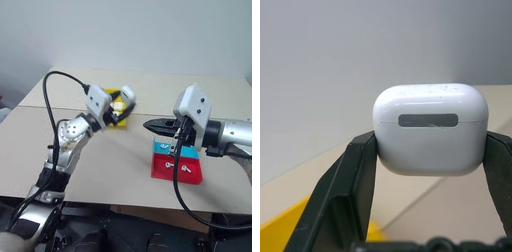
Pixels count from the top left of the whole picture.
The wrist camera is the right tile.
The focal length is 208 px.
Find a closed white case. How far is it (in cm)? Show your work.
Location: (430, 128)
Edges: (374, 129), (486, 129)
Apparent size = 486 − 374 = 112 px
True size ≈ 4.8 cm
Distance = focal length × true size ÷ apparent size = 208 × 4.8 ÷ 112 = 8.9 cm
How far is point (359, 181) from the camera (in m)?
0.064
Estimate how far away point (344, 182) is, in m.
0.063
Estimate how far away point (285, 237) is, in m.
0.264
